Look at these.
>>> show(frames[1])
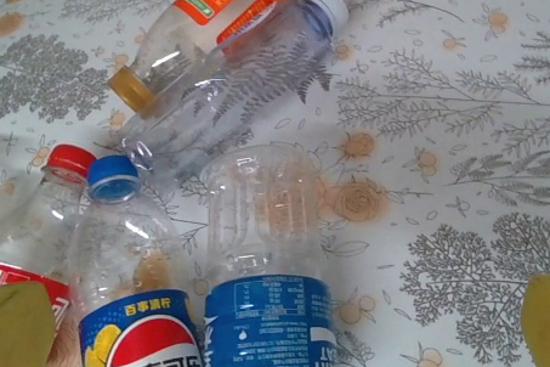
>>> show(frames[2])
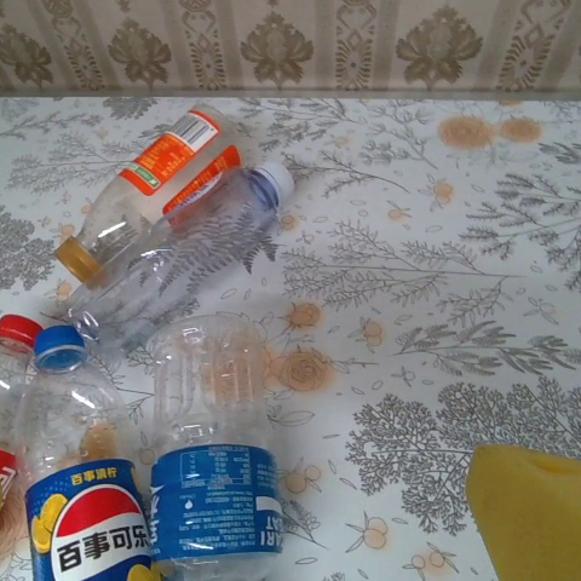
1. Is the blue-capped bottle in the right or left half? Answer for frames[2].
Left
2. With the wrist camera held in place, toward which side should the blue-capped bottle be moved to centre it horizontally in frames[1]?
Right
